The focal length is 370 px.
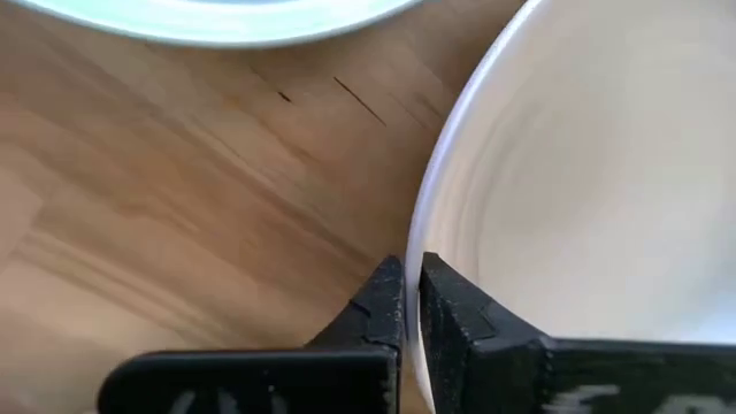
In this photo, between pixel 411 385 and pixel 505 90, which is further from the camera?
pixel 411 385

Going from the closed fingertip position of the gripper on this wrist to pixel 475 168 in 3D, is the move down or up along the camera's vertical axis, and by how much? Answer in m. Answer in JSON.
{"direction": "up", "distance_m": 0.031}

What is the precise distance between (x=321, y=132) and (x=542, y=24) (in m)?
0.069

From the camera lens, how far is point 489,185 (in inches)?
4.78

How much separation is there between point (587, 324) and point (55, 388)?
0.201 m

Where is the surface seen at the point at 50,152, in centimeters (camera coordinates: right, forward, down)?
(-8.8, 10.0, -1.5)

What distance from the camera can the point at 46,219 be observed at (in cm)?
10.6

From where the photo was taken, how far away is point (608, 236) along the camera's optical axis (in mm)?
144

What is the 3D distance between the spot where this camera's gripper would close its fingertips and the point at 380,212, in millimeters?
27

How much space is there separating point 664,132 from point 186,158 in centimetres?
16.1

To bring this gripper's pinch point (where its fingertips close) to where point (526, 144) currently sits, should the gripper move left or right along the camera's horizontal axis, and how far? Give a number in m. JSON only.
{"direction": "right", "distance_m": 0.038}

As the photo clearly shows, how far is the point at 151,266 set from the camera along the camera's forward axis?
11.7 centimetres

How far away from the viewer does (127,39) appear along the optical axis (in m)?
0.094

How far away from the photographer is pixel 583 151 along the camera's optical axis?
5.02 inches

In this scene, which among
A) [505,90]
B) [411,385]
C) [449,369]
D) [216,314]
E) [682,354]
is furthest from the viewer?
[411,385]

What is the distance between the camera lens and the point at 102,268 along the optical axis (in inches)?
4.51

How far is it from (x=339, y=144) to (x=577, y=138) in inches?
3.13

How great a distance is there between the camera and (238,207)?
4.59 inches

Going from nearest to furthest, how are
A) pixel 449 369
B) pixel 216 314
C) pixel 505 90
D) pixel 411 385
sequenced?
pixel 449 369 < pixel 505 90 < pixel 216 314 < pixel 411 385

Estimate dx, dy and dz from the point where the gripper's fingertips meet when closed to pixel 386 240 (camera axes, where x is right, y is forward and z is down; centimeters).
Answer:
(-0.6, 2.3, -0.7)

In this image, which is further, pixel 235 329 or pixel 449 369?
pixel 235 329

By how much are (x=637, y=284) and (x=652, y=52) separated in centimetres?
9.3

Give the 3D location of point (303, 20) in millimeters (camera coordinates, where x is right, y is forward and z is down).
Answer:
(-18, 92, -46)

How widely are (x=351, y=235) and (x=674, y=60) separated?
0.122m

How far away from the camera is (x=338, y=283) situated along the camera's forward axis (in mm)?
135

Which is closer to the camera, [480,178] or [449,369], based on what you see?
[449,369]

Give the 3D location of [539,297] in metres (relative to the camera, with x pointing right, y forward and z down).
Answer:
(0.065, 0.146, 0.035)
